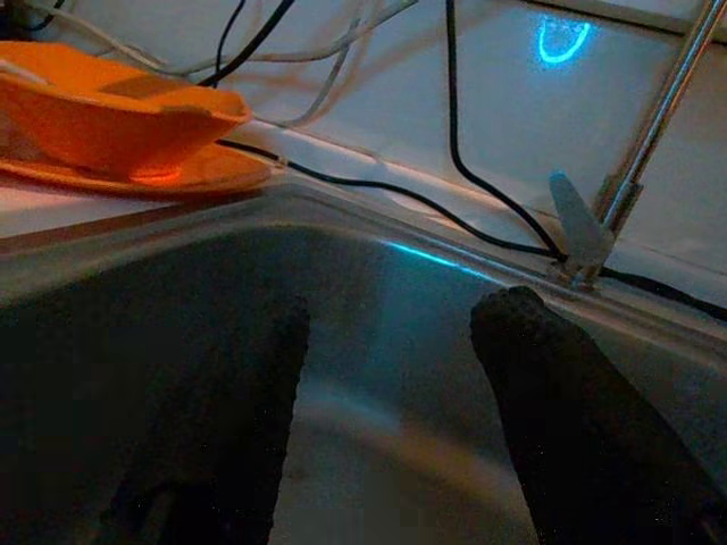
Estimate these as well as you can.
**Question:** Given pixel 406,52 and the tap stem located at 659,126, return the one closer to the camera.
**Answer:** the tap stem located at 659,126

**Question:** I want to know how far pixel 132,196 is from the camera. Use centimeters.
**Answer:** 28.2 centimeters

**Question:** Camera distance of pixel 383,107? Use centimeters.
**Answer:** 42.4 centimeters

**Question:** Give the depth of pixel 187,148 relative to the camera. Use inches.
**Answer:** 12.0 inches

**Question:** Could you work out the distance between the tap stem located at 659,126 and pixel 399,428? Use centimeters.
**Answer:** 29.8 centimeters

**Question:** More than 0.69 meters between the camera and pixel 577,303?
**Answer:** no

